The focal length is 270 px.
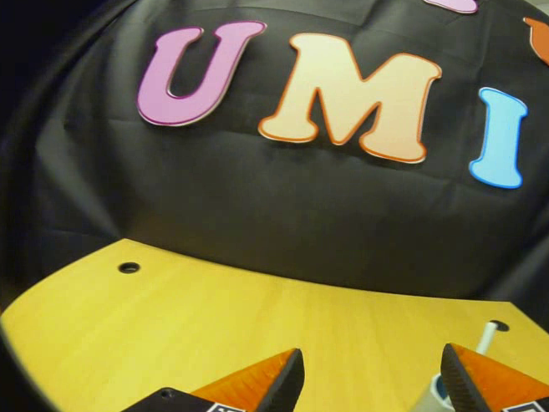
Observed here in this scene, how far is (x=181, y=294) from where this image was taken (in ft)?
1.489

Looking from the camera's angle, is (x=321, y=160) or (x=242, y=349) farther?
(x=321, y=160)

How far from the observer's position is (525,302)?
0.460 m

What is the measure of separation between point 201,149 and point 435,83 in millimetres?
537

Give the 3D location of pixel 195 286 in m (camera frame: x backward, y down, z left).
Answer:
(-0.494, 0.166, 0.167)

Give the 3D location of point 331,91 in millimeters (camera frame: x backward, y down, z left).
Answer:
(-506, -272, -96)

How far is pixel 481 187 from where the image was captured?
18.53 inches

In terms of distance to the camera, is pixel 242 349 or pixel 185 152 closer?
pixel 242 349

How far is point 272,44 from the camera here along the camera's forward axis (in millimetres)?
502

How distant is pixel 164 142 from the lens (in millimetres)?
585

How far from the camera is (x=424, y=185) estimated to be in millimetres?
502

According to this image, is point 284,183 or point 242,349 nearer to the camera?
point 242,349

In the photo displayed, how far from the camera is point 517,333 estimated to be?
1.065 feet

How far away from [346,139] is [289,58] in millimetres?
249

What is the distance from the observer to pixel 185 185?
0.595 m

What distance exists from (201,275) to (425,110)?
62.0cm

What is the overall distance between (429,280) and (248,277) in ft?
1.408

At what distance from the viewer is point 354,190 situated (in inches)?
20.95

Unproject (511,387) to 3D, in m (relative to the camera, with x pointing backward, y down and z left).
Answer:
(-0.047, 0.080, -0.081)

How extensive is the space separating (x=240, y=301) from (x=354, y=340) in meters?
0.220

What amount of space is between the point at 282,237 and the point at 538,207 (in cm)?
66.1
